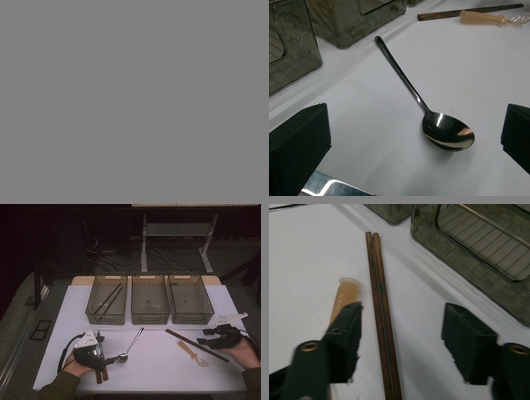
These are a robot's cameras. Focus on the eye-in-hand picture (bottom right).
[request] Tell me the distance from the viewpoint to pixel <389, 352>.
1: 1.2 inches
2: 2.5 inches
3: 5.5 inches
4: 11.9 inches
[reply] 3: 5.5 inches
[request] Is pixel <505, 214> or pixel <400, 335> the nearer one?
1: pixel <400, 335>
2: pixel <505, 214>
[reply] 2: pixel <505, 214>
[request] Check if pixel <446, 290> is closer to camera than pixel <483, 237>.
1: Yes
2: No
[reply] 1: Yes
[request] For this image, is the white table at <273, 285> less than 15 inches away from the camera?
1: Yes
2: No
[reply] 1: Yes
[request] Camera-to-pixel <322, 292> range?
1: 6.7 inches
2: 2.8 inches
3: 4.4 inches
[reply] 1: 6.7 inches
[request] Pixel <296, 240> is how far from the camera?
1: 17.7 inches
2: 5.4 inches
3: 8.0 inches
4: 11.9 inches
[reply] 3: 8.0 inches
